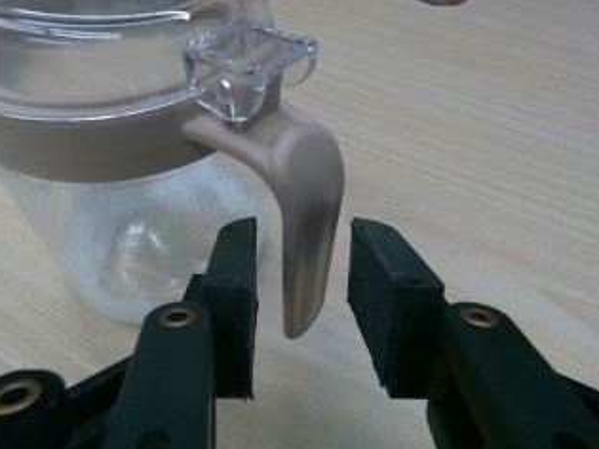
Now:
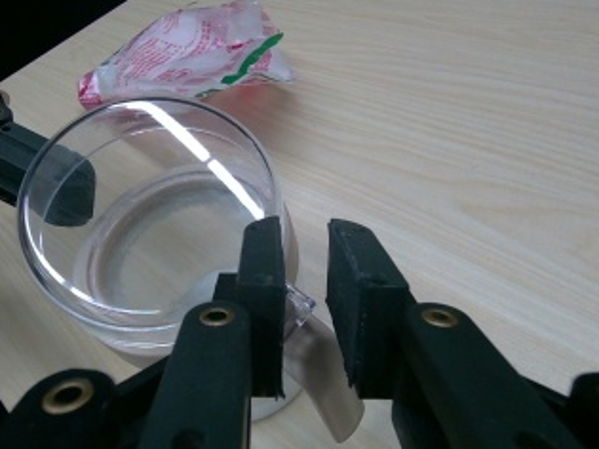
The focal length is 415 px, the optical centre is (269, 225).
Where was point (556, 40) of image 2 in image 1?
[324, 16]
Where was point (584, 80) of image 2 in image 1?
[343, 54]
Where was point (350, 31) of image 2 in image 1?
out of view
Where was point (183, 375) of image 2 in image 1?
on the gripper
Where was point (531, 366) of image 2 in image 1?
hidden
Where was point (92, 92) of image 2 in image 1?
out of view
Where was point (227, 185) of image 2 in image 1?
moved
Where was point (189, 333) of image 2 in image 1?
on the gripper
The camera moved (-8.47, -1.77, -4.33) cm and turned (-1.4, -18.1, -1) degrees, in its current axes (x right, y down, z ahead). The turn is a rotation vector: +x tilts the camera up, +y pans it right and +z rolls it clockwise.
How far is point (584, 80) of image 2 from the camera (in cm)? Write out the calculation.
In image 1: (343, 54)
Lens distortion: small
With the camera's turn undone = (343, 54) rotated by (1.4, 18.1, 1) degrees = (497, 23)
Disparity in x = 497 - 584 = -87 px
Pixels from centre = 497 - 269 = 228 px
Depth = (focal length * move right - pixels from centre * move ahead) / disparity = (415 * (-8.47) - 228 * (-4.33)) / (-87) = (-3515.05 - (-987.24)) / (-87) = -2527.81 / (-87) = 29.1 cm
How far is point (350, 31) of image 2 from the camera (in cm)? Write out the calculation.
In image 1: out of view, so can't triangulate
Depth by eye ≈ 38.1 cm
